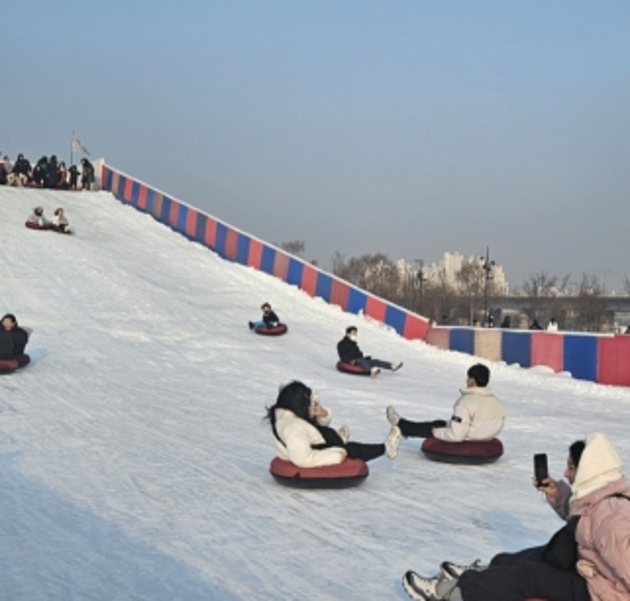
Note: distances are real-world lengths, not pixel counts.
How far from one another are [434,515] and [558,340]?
9861 mm

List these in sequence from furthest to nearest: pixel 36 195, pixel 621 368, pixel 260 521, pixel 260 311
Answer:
pixel 36 195
pixel 260 311
pixel 621 368
pixel 260 521

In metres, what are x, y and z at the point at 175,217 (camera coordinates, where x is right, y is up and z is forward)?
(-3.67, 2.20, 27.61)

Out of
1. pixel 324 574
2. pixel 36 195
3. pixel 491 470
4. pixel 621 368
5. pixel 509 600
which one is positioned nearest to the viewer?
pixel 509 600

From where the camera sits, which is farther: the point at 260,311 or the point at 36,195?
the point at 36,195

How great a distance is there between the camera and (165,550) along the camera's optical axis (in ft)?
20.5

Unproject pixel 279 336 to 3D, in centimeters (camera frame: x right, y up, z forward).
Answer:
(-61, -61, 1809)

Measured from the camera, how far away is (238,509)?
24.3 feet

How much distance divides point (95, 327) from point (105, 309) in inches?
56.0

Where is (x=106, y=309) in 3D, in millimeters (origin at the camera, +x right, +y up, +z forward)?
(-3562, -148, 18019)

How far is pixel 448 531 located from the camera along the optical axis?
7157 mm

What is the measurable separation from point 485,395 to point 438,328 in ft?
32.7

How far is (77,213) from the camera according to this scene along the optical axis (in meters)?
27.8

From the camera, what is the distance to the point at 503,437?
11373 mm

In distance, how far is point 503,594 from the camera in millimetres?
4895

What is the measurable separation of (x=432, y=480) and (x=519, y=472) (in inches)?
39.5

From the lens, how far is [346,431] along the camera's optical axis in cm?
869

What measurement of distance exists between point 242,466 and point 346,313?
12.3 metres

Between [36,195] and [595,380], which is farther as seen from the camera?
[36,195]

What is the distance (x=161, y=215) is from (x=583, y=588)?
24387 mm

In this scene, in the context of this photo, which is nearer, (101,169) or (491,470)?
(491,470)

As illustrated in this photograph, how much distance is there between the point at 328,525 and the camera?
711 centimetres

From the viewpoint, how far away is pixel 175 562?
6.00 meters
